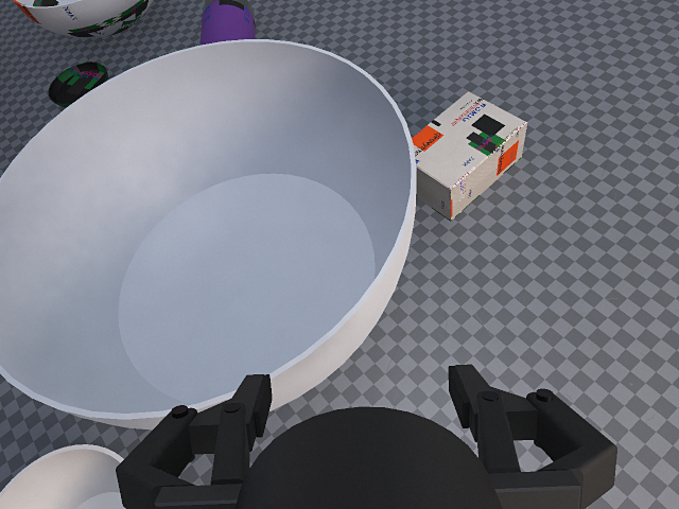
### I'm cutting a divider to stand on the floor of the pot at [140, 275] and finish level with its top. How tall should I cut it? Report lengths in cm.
10

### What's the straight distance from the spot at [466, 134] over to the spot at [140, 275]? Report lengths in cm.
25

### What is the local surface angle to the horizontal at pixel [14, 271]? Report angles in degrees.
80

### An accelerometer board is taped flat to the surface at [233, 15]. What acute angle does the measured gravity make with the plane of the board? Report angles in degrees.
58

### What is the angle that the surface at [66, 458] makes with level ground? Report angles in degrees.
76

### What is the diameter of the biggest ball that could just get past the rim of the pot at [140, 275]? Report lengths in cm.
24

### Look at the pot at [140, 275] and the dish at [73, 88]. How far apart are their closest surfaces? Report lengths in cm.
16

